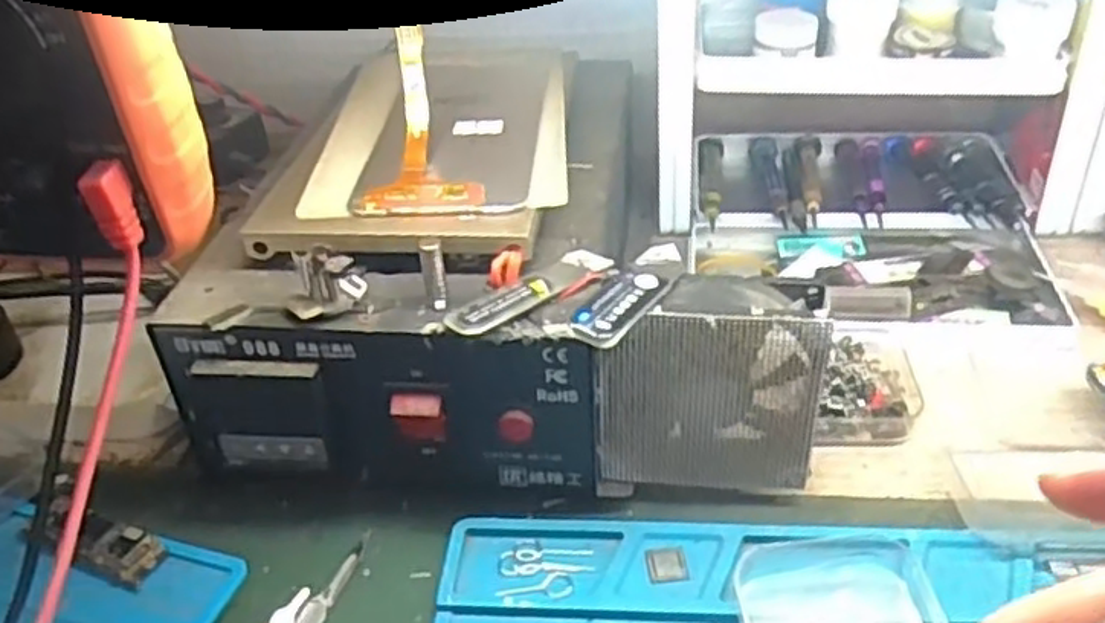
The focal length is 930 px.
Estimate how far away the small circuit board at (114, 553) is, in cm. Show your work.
Edge pixels: (51, 515), (160, 564)
Real size ≈ 4.6 cm
Size in the image = √((160 − 51)² + (564 − 515)²) = 120 px
Distance = focal length × real size / size in the image = 930 × 4.6 / 120 = 35.6 cm
